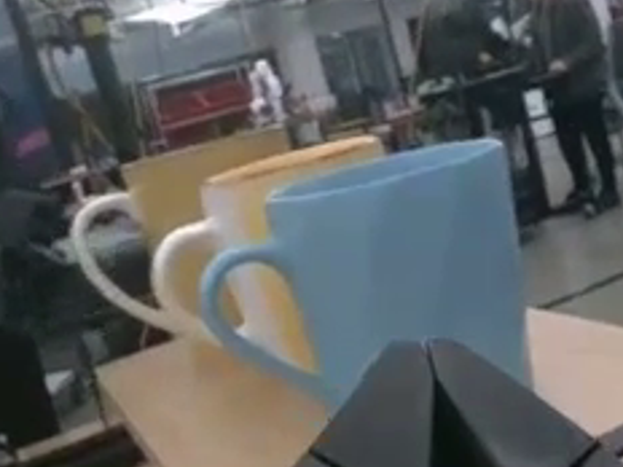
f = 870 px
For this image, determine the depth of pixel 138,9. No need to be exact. 516 cm
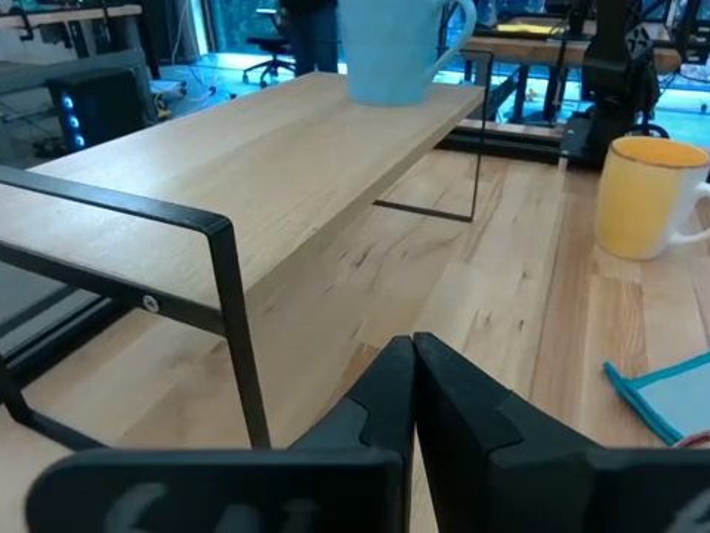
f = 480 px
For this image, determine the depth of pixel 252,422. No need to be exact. 20 cm
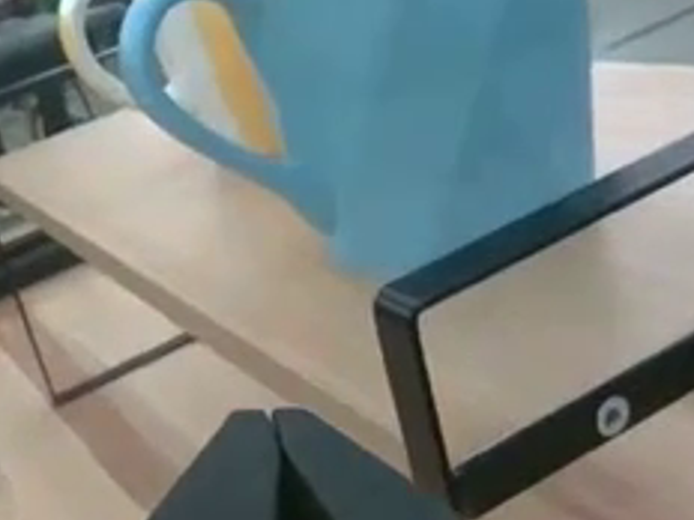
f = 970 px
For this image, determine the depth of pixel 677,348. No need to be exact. 20 cm
